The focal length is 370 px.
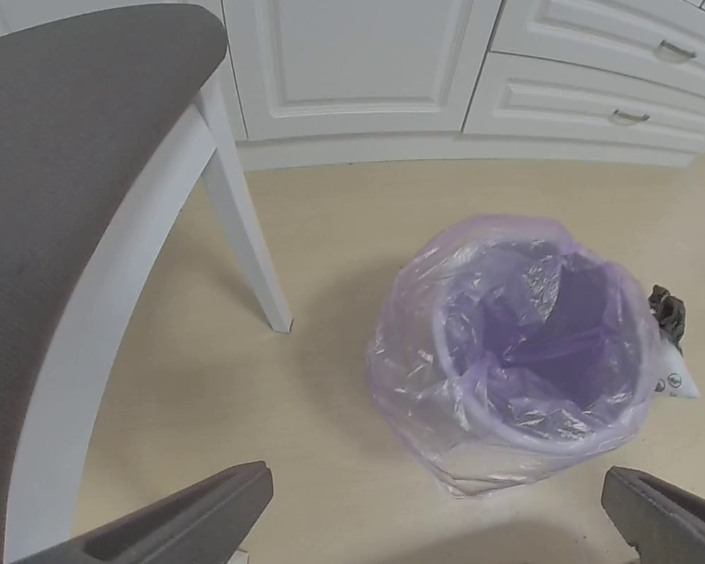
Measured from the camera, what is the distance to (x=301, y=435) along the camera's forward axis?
48.8cm

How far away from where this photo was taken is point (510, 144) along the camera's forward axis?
724 mm

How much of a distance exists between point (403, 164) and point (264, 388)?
1.676 feet

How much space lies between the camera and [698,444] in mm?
435

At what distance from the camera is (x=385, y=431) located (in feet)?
1.604

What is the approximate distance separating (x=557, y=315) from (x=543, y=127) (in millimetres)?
498

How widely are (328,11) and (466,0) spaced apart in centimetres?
20.0

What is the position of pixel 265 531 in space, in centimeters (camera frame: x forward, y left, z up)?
(42.7, 12.6, -31.9)

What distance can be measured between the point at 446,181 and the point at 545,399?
53.7cm

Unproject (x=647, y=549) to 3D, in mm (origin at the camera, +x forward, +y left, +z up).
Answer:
(53, -63, -61)

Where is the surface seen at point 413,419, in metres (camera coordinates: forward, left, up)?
(0.322, -0.053, -0.126)

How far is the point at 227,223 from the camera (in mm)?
338

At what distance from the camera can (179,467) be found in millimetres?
466

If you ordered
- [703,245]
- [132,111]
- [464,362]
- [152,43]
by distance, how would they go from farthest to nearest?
[703,245] → [464,362] → [152,43] → [132,111]

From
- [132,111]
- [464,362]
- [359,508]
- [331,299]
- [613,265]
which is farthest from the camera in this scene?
[331,299]

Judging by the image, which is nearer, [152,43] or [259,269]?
[152,43]

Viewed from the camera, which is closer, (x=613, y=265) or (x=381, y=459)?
(x=613, y=265)

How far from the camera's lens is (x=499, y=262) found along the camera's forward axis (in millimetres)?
354

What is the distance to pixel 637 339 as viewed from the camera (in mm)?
293

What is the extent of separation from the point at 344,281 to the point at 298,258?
0.295ft

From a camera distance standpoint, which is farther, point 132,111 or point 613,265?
point 613,265

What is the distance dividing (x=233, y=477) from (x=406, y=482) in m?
0.437

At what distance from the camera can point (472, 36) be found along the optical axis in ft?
1.631
